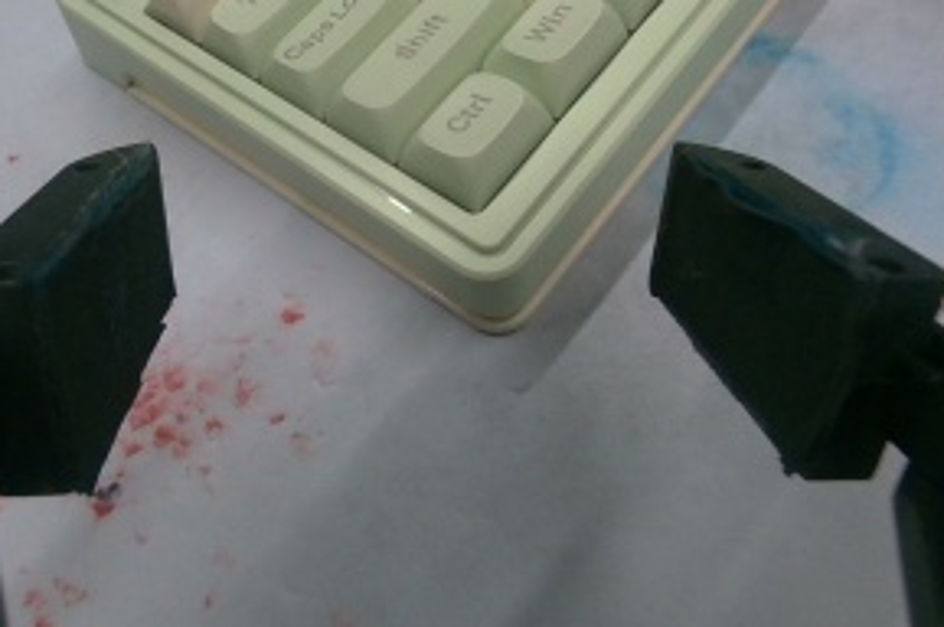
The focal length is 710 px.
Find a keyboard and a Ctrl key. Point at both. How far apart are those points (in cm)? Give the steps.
Keyboard: at (436, 21), depth ≈ 13.2 cm
Ctrl key: at (488, 125), depth ≈ 11.8 cm
Gap in the image plane ≈ 2.3 cm
Depth gap = 13.2 - 11.8 = 1.4 cm
Straight-line distance = √(gap in the image plane² + depth gap²) = √(2.3² + 1.4²) = 2.7 cm
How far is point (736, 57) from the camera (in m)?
0.146
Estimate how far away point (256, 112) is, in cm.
14.2
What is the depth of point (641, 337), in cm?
12.3
